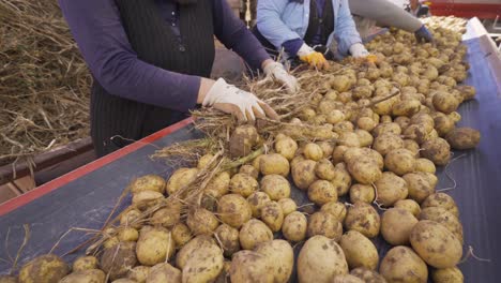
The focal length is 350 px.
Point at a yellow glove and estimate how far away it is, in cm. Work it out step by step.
Pixel: (313, 58)
Edge pixels: (300, 49), (328, 68)
Apparent size = √((328 − 300)² + (68 − 49)²) = 34 px
Real size ≈ 12.8 cm
Distance = focal length × real size / apparent size = 350 × 12.8 / 34 = 131.8 cm
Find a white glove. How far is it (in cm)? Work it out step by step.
Pixel: (237, 102)
Edge pixels: (208, 91), (277, 117)
Apparent size = √((277 − 208)² + (117 − 91)²) = 74 px
Real size ≈ 19.4 cm
Distance = focal length × real size / apparent size = 350 × 19.4 / 74 = 91.8 cm
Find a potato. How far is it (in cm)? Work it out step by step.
Pixel: (436, 244)
Edge pixels: (414, 227), (458, 262)
Apparent size = √((458 − 414)² + (262 − 227)²) = 56 px
Real size ≈ 9.6 cm
Distance = focal length × real size / apparent size = 350 × 9.6 / 56 = 60.0 cm
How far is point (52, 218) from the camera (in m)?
0.70
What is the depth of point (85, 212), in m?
0.71
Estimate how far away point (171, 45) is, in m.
0.96
